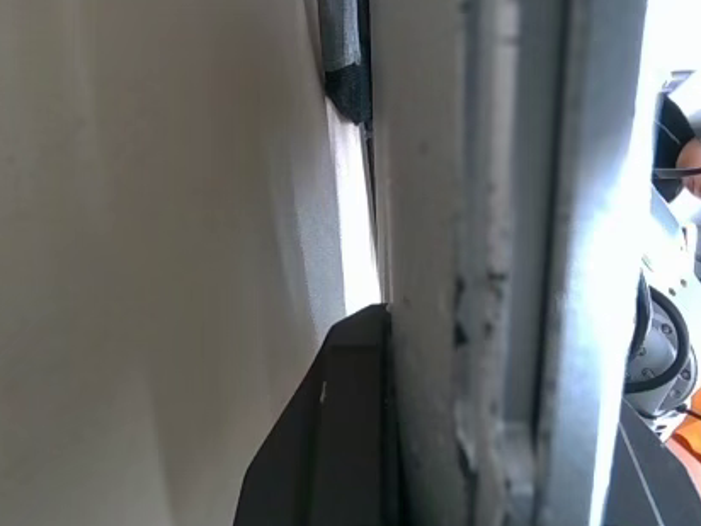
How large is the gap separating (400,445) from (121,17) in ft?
0.27

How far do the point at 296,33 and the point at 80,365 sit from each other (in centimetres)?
14.5

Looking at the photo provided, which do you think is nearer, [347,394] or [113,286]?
[347,394]

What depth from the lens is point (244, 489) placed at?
65mm

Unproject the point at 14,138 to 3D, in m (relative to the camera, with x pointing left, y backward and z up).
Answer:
(0.042, -0.085, 0.016)

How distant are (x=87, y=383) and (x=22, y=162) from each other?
3.1 cm

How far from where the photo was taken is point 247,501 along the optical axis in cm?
6.4

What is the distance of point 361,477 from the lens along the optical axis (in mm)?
63

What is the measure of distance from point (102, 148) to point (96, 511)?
5.2 cm

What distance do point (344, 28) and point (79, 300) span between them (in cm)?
16.4

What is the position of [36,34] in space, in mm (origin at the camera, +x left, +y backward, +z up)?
(42, -91, 31)

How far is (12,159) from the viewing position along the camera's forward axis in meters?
0.09

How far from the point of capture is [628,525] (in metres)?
0.06

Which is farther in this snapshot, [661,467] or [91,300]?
[91,300]

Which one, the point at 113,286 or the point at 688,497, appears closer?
the point at 688,497

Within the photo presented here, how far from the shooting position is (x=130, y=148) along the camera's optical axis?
108mm

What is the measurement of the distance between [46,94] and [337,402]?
0.06 metres

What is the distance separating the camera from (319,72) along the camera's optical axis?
9.18 inches

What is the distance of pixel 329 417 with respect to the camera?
6.8 cm

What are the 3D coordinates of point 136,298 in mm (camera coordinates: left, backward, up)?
(33, -105, -6)

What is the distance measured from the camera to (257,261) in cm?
14.9
